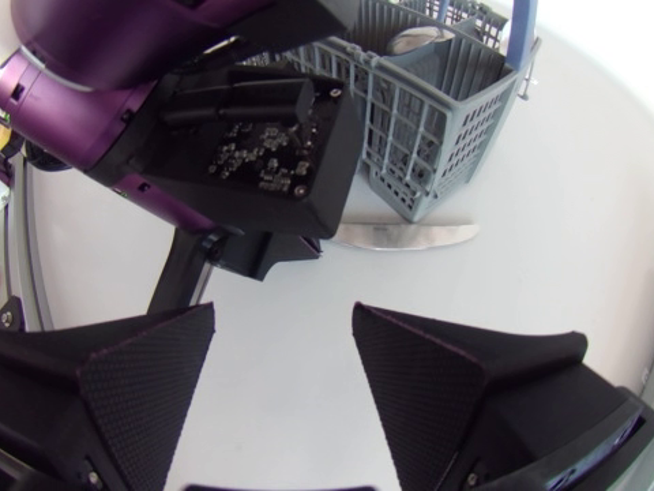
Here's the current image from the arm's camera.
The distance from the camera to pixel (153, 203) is 105 millimeters.
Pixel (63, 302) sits 211 millimeters from the camera.
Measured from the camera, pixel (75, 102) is 65 millimeters away.
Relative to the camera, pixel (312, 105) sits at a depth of 84 millimeters.
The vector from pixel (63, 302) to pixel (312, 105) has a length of 291 millimeters.
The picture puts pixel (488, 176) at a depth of 244 millimeters.
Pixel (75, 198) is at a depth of 262 millimeters.
